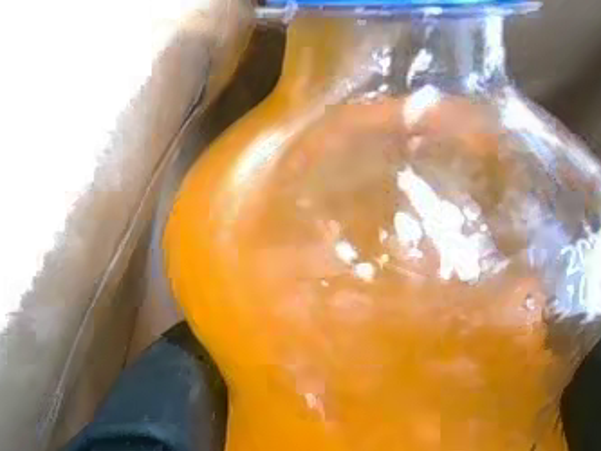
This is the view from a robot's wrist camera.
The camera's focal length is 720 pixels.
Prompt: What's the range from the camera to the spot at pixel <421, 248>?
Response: about 7.5 centimeters

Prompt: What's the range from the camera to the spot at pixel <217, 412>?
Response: about 8.5 centimeters

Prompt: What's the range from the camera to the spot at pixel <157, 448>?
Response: about 6.9 centimeters

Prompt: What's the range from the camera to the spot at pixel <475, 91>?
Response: about 8.2 centimeters

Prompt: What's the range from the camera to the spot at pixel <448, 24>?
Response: about 7.8 centimeters

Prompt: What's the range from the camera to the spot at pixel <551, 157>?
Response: about 8.2 centimeters

